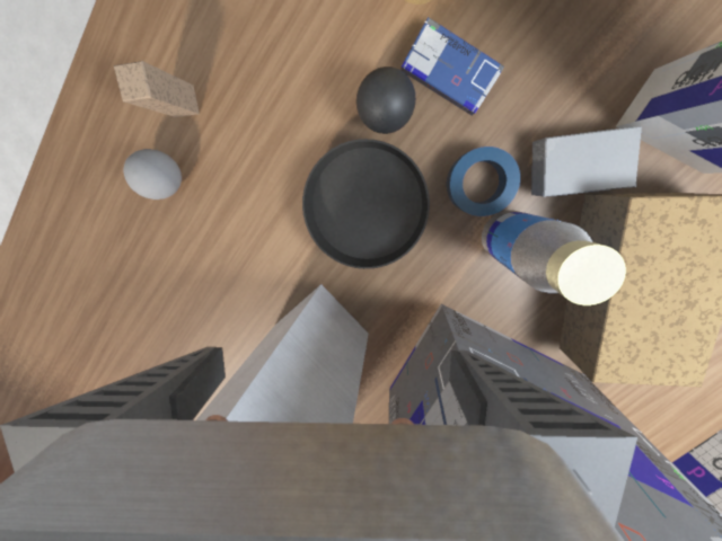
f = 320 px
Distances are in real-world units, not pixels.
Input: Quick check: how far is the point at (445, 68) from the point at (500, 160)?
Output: 7.7cm
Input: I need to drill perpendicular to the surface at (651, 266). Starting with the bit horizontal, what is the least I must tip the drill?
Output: 90°
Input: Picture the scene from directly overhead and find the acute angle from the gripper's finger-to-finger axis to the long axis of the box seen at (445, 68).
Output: 30°
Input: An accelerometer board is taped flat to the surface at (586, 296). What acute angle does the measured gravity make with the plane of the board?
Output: 90°
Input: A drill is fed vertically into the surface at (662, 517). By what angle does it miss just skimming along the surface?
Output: 0°
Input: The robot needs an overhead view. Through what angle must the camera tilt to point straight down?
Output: 17°
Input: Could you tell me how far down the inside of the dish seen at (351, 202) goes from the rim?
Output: 1.7cm
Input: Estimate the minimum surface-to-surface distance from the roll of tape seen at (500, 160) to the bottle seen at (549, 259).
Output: 0.5cm
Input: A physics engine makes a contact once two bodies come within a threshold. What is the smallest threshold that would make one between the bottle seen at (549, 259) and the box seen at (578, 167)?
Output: 1.5cm
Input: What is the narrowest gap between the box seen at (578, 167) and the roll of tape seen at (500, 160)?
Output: 1.5cm
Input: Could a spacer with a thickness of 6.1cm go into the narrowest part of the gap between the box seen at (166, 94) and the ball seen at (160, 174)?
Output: No
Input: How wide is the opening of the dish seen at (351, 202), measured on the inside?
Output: 9.7cm
